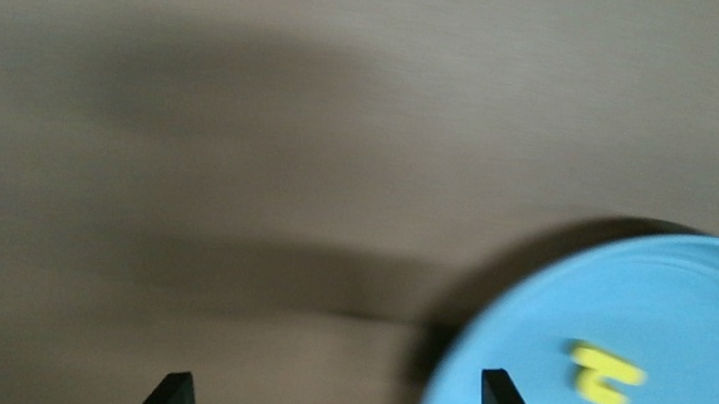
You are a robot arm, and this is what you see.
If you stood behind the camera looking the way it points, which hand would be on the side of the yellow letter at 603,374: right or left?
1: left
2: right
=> 2: right
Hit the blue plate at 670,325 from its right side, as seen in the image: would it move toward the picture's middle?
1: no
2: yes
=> 2: yes
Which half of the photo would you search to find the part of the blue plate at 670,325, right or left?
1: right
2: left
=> 1: right
